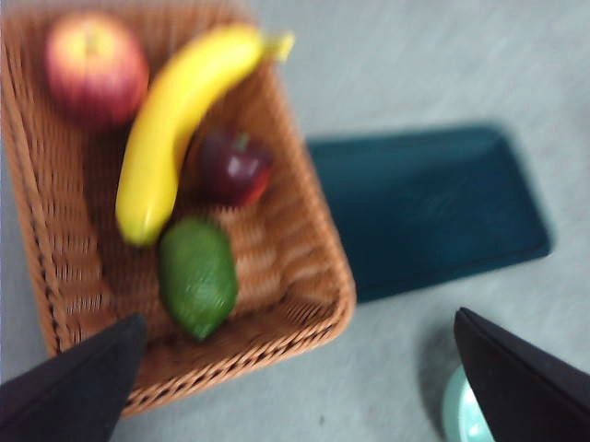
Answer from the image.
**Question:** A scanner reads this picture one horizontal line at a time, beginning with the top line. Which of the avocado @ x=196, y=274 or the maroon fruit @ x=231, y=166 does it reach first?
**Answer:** the maroon fruit

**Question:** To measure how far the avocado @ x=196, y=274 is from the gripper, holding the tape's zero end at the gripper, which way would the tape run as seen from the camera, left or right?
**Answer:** left

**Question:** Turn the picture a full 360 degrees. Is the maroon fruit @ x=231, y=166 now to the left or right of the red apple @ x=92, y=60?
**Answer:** right

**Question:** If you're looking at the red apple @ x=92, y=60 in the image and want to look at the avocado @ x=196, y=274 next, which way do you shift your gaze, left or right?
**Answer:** right

